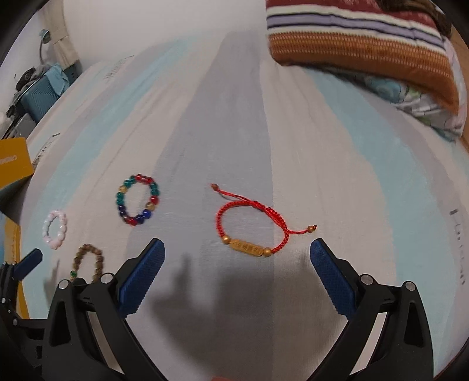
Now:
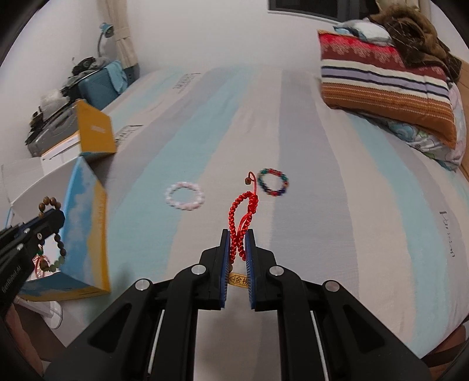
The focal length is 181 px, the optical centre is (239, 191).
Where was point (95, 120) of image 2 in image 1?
[4, 151]
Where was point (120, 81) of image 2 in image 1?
[61, 83]
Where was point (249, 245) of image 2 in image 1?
on the gripper
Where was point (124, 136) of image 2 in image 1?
[44, 150]
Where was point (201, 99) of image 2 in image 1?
[120, 86]
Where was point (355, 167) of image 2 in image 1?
[303, 146]
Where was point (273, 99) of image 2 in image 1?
[200, 65]
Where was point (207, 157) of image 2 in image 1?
[85, 167]
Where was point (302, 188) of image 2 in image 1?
[180, 205]
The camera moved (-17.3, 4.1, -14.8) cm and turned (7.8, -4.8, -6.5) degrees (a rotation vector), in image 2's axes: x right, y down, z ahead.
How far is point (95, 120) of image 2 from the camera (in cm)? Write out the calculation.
Same point in image 1: (4, 151)
Lens distortion: too large to triangulate
Estimated depth ≈ 31.0 cm
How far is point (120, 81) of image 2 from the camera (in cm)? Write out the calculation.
Same point in image 1: (61, 83)
Lens distortion: too large to triangulate
Estimated depth ≈ 88.8 cm
